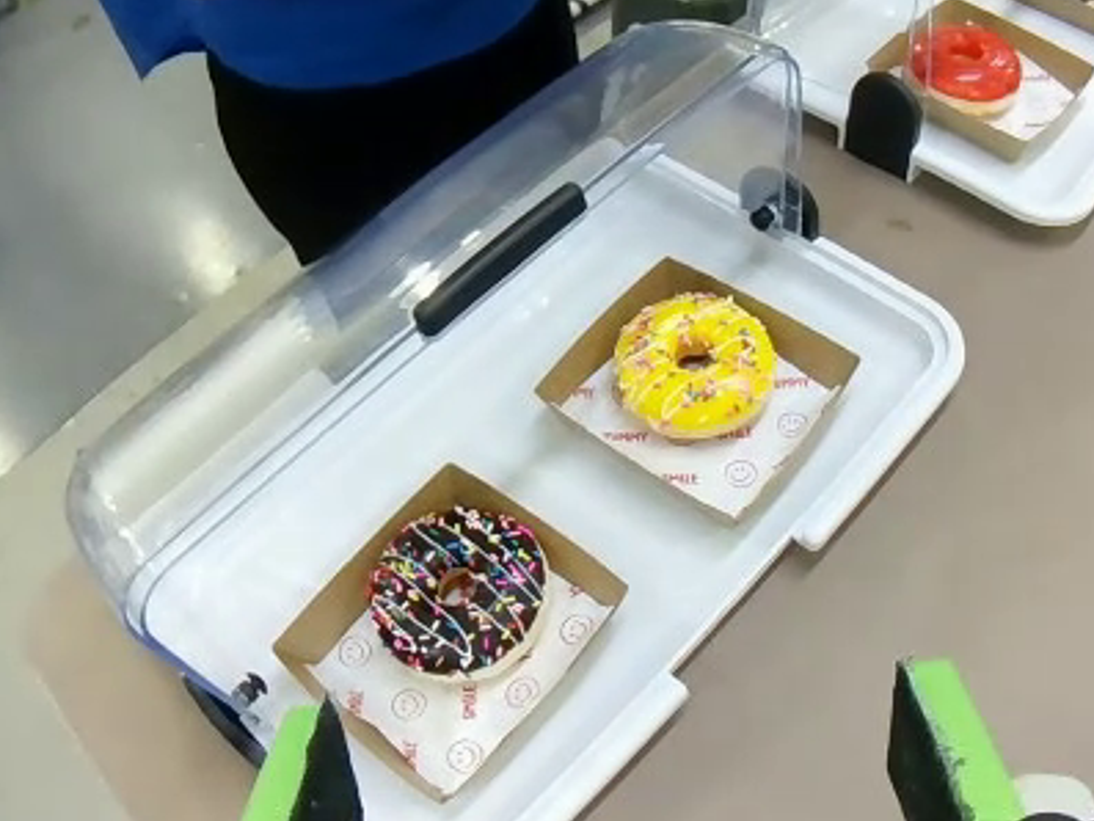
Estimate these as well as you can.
Looking through the camera, the yellow donut @ x=690, y=359 is about twenty-three inches away.
The breadth of the yellow donut @ x=690, y=359 is about four inches.
The width of the sprinkled chocolate donut @ x=458, y=585 is four inches.
